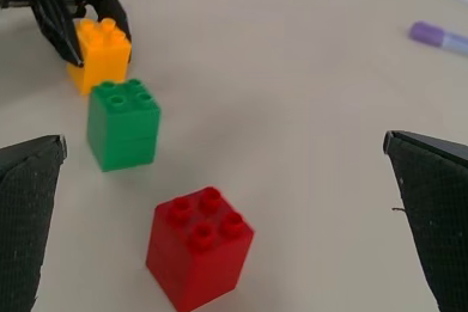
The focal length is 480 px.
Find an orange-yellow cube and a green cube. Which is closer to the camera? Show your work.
Orange-yellow cube: at (105, 47), depth ≈ 31.5 cm
Green cube: at (123, 112), depth ≈ 25.5 cm
Comparison: 25.5 < 31.5
Closer to the camera: green cube
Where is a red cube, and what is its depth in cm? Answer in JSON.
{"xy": [201, 238], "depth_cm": 18.4}
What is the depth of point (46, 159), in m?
0.09
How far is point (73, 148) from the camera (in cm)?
28.5
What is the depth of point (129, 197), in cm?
26.0
